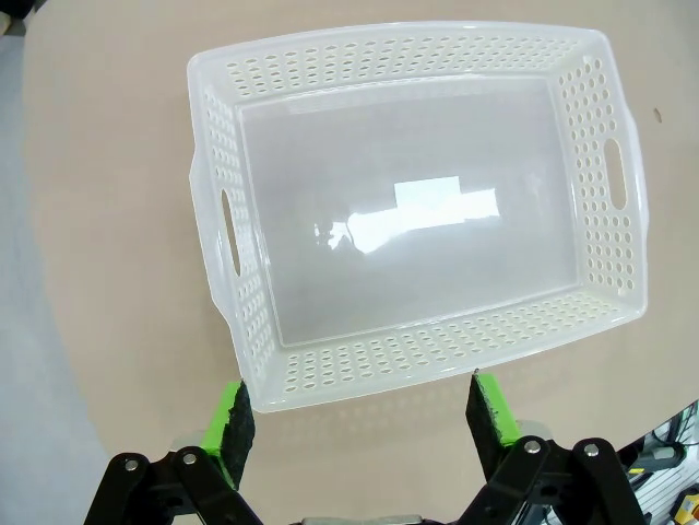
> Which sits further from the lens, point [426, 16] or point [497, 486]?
point [426, 16]
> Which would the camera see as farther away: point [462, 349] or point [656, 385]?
point [656, 385]
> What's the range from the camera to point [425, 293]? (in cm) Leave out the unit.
29.4
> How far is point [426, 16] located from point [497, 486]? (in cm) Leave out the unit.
31.2
